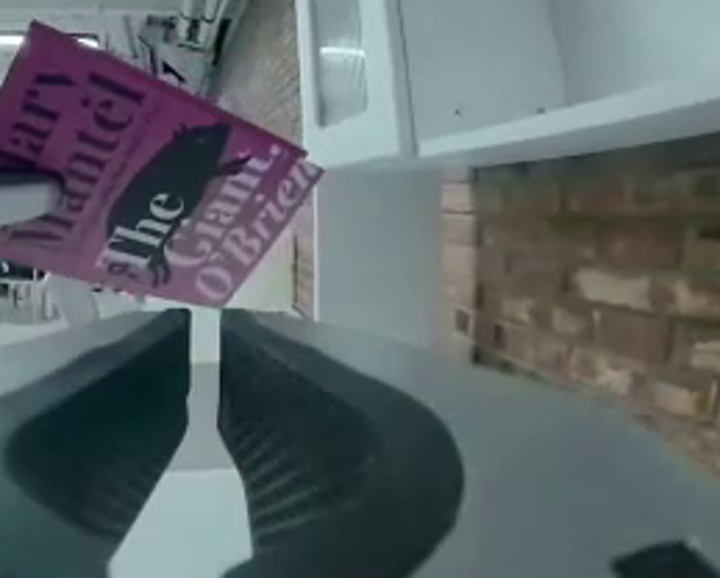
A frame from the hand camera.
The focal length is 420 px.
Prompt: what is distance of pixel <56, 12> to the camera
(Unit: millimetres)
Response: Approximately 2223 mm.

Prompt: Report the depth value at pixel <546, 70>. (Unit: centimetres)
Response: 49.0 cm, roughly.

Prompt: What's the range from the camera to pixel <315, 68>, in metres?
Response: About 0.595 m.

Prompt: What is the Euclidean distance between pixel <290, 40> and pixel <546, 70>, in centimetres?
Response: 145.4 cm

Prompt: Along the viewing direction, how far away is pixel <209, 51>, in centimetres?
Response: Around 310.6 cm.

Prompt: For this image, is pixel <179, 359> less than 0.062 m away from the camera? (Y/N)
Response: N

